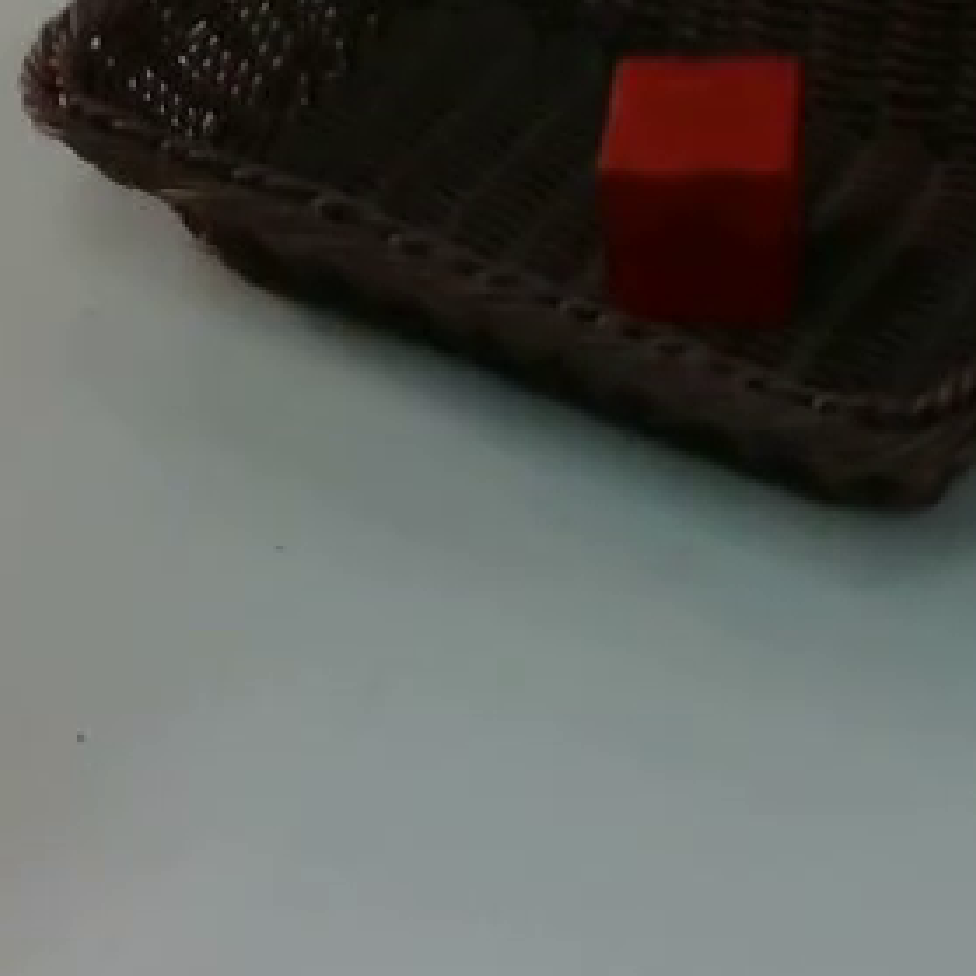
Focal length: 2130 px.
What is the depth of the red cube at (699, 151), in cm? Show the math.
True size ≈ 6.7 cm
Edge pixels: (699, 61), (699, 320)
Apparent size = 320 - 61 = 259 px
Depth = focal length * true size / apparent size = 2130 * 6.7 / 259 = 55.1 cm
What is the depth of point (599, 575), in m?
0.526
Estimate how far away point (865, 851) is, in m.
0.469
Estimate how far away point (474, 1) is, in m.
0.669
